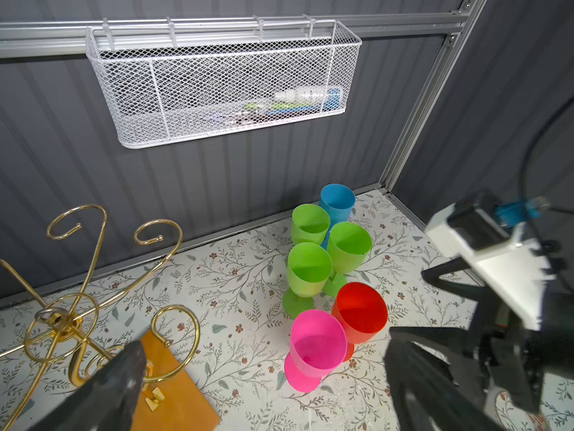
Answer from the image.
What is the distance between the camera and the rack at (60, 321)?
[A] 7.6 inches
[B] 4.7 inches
A
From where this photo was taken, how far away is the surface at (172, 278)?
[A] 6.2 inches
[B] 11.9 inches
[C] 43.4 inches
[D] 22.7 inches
D
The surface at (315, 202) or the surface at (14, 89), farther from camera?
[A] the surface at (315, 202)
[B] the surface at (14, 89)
A
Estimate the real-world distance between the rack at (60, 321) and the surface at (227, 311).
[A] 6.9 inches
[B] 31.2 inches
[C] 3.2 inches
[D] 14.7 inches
D
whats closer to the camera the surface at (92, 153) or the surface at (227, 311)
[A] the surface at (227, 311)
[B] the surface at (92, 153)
B
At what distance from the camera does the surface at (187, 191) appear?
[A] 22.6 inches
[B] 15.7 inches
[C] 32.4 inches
A
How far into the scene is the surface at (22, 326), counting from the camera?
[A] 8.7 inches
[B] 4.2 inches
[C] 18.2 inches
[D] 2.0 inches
C
